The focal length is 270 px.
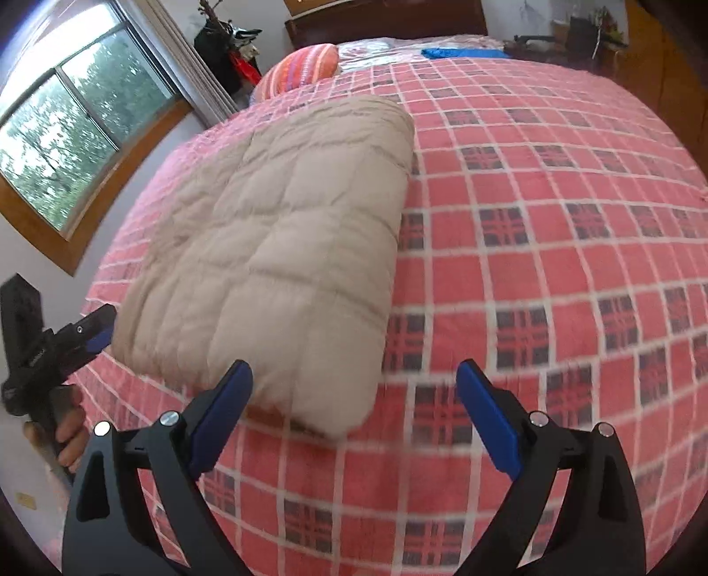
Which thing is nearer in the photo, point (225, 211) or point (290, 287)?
point (290, 287)

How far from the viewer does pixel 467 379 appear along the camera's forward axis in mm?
97

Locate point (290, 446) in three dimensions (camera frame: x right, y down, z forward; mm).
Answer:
(-45, 106, 160)

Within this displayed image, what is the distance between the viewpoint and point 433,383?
14.9cm

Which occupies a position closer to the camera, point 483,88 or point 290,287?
point 290,287

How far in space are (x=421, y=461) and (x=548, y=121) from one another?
1.227ft

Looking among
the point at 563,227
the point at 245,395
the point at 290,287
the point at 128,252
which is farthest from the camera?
the point at 128,252

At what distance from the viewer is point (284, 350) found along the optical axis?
4.57 inches

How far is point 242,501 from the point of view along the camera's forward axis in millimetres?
147

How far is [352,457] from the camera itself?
14.4 centimetres

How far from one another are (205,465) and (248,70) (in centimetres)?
263.8

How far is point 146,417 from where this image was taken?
0.198 meters

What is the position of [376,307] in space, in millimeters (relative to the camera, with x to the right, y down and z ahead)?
(10, 8, 136)

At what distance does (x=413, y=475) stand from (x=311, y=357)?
93mm

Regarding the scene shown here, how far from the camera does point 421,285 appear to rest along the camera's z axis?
18.0 centimetres

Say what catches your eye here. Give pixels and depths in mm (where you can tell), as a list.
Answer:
- thick block (283, 248): 137 mm
- plaid cover (553, 266): 152 mm
- window (75, 138)

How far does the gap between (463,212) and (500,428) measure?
17.0 centimetres

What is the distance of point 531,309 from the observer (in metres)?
0.146
